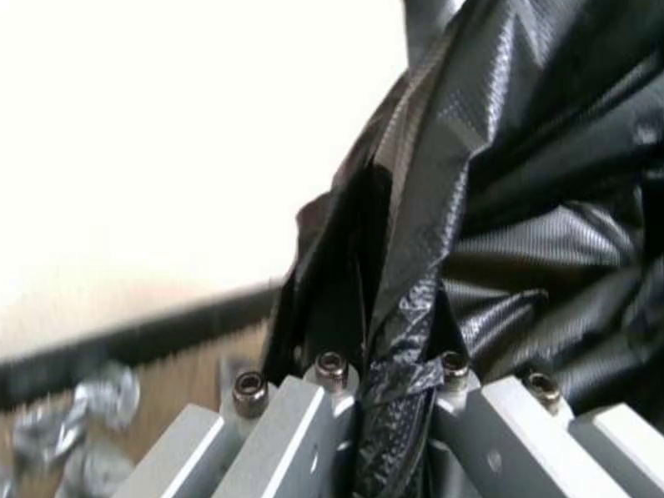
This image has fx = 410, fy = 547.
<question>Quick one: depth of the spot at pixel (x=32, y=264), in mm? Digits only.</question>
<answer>327</answer>
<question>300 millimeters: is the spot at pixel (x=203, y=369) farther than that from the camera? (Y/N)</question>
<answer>Y</answer>
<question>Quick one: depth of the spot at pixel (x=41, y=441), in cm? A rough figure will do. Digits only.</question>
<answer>37</answer>
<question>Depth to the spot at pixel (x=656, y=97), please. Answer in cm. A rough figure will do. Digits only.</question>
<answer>14</answer>
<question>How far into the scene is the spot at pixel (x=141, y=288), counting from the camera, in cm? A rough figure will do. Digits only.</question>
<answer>40</answer>
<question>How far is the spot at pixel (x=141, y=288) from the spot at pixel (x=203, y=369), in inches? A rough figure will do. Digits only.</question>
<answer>4</answer>
